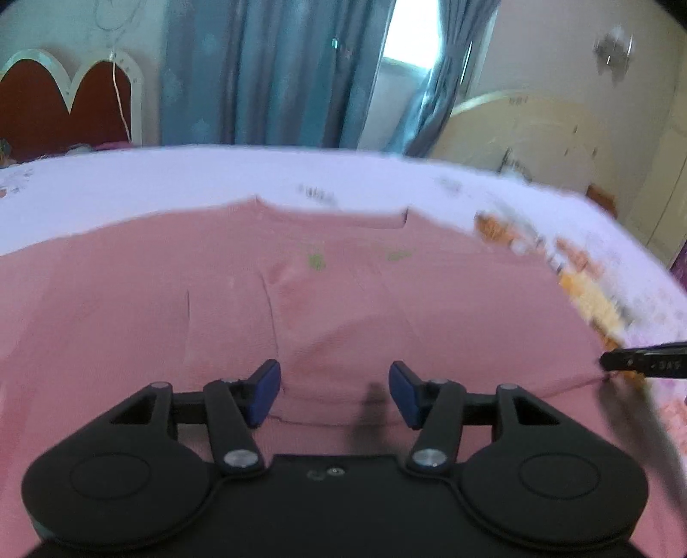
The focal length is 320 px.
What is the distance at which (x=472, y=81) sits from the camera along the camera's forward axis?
3.857ft

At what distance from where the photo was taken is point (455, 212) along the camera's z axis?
16.10 inches

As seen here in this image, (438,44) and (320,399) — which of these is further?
(438,44)

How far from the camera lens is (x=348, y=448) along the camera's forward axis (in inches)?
5.63

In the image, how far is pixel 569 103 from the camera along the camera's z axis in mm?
1163

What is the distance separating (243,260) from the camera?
0.239m

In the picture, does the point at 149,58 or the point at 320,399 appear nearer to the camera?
the point at 320,399

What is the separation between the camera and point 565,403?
185 millimetres

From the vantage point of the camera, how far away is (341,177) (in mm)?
417

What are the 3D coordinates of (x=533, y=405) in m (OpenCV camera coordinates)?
(0.059, 0.035, 0.078)

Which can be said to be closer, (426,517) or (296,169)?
(426,517)

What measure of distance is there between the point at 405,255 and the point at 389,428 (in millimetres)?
177

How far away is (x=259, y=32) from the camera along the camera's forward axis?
2.841 feet

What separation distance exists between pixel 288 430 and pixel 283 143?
49.94 inches

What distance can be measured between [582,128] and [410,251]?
74.42 inches

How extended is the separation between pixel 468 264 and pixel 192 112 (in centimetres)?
120.9

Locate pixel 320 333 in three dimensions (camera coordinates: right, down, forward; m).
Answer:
(-0.011, 0.027, 0.197)

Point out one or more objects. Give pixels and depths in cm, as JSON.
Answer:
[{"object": "cream rounded panel", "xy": [527, 129], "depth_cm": 126.8}]
